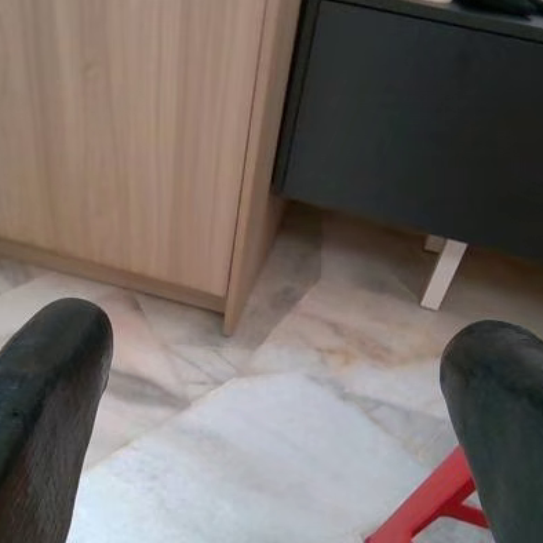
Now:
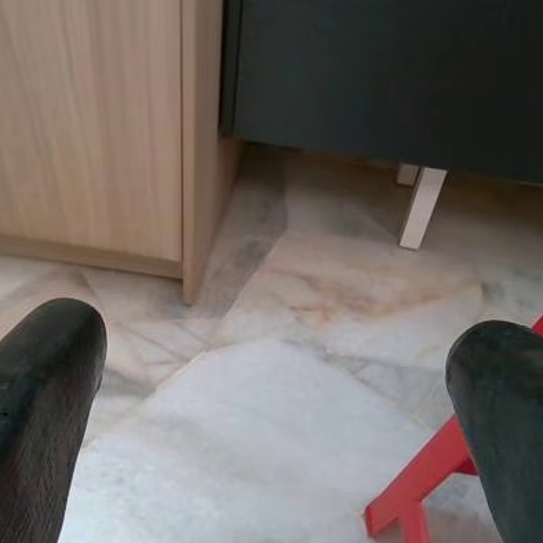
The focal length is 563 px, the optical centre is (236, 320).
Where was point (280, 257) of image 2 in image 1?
[311, 303]
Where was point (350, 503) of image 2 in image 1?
[351, 523]
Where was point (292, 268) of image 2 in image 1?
[321, 314]
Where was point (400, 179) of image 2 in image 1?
[427, 246]
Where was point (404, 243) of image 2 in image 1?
[424, 303]
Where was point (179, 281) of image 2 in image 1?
[221, 315]
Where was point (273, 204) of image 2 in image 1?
[309, 257]
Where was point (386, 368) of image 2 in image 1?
[396, 411]
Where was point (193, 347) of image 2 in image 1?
[227, 373]
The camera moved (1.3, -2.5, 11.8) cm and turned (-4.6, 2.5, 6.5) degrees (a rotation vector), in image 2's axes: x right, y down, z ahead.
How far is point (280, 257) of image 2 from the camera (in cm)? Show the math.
In image 1: (311, 303)
Lens distortion: small
Without the rotation = (311, 303) rotated by (4.6, -2.5, -6.5) degrees = (282, 251)
Shift in y = 251 - 257 = -6 px, too small to triangulate
Depth by eye ≈ 101.1 cm
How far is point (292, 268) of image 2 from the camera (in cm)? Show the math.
In image 1: (321, 314)
Lens distortion: small
Without the rotation = (321, 314) rotated by (4.6, -2.5, -6.5) degrees = (293, 261)
Shift in y = 261 - 268 = -7 px, too small to triangulate
Depth by eye ≈ 99.1 cm
